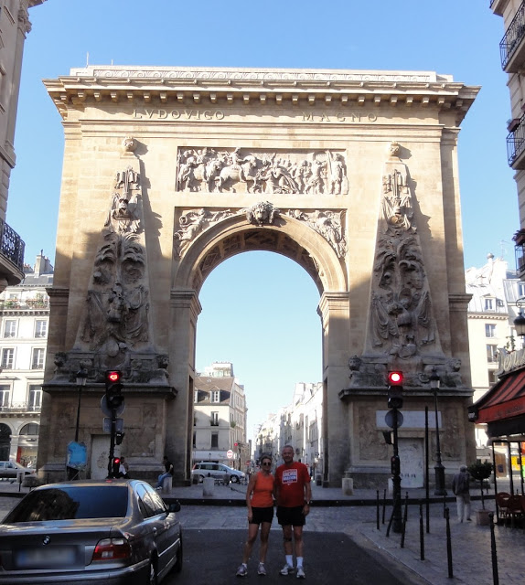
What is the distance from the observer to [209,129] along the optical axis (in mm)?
28828

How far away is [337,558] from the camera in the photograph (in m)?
10.8

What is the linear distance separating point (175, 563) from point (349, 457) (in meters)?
17.2

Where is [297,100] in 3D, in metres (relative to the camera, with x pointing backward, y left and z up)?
(-28.59, -1.48, 8.09)

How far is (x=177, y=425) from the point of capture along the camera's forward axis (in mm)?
26219

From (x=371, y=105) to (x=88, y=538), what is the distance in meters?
25.7

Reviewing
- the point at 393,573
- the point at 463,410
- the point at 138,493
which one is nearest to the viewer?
the point at 138,493

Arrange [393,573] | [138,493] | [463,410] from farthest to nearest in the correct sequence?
[463,410] > [393,573] > [138,493]

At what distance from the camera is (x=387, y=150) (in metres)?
28.6

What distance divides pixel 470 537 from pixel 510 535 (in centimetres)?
106

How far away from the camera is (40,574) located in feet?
19.8

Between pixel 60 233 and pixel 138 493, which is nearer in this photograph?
pixel 138 493

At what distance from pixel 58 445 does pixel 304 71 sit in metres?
18.2

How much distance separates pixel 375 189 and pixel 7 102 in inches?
589

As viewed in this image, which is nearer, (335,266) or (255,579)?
(255,579)

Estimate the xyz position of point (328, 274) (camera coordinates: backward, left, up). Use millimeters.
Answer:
(-27703, -2700, 726)

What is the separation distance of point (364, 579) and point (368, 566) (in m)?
1.06

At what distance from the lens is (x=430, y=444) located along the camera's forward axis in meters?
25.0

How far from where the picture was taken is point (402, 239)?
27312mm

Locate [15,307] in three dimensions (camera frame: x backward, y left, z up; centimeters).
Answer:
(-5756, 2093, -128)

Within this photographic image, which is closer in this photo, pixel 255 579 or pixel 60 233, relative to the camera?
pixel 255 579

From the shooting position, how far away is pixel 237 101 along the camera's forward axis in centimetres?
2878

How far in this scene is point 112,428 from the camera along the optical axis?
46.4 feet
